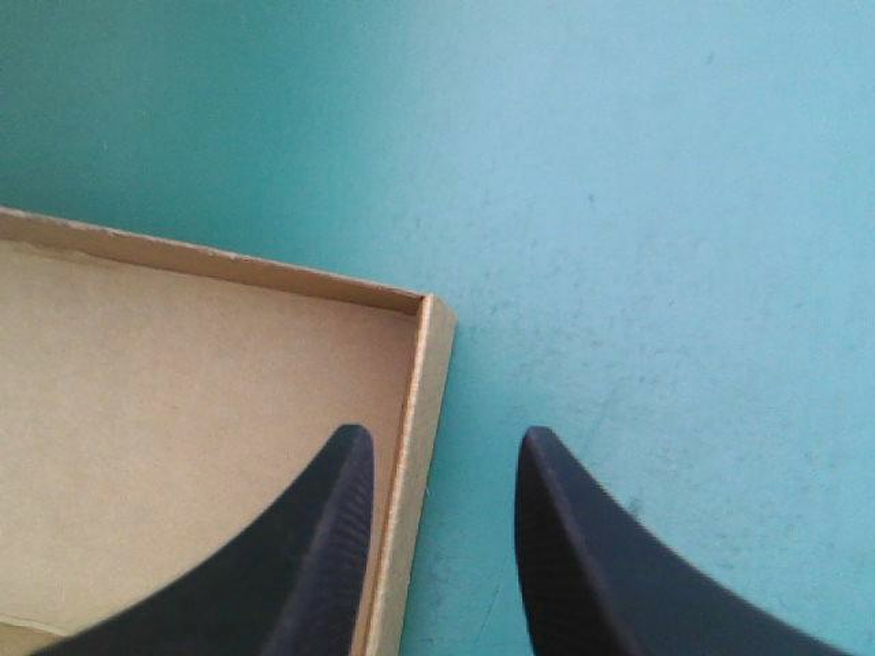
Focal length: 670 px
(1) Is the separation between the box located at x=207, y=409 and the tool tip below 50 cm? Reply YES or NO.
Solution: YES
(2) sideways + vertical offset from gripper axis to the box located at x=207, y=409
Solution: left by 11.3 cm, then down by 9.5 cm
